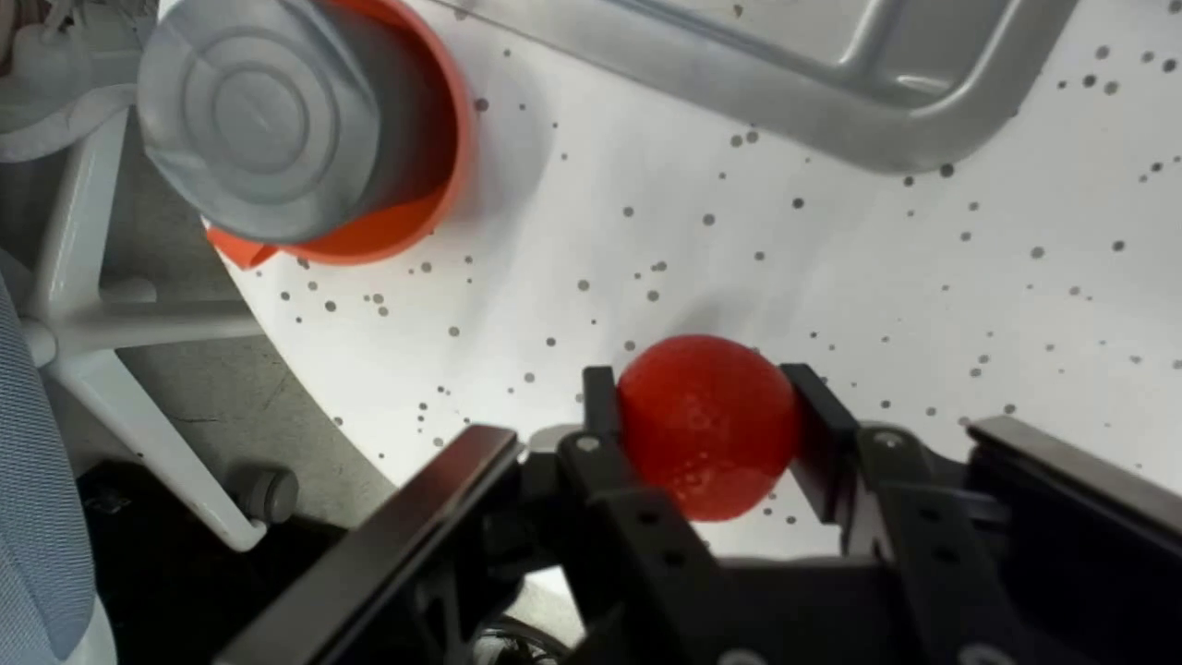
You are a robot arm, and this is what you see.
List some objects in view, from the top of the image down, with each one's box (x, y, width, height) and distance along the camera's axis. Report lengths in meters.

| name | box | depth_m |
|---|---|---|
| gray metal tray | [440, 0, 635, 172] | 0.166 |
| gray plastic cup | [138, 0, 296, 245] | 0.116 |
| orange cup | [207, 0, 269, 269] | 0.147 |

